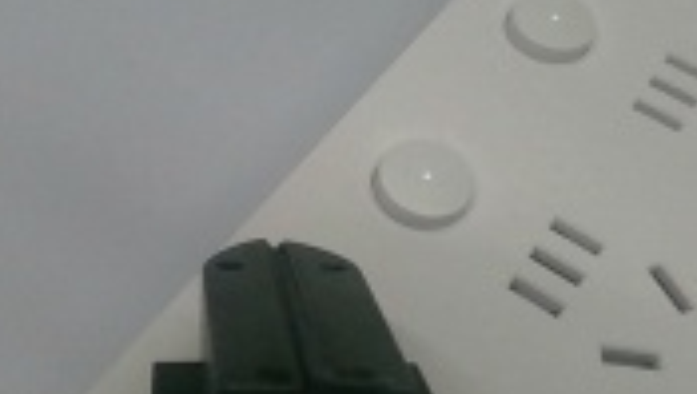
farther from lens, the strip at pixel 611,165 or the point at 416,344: the strip at pixel 611,165
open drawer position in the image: can't see any open drawer
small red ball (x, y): not in frame
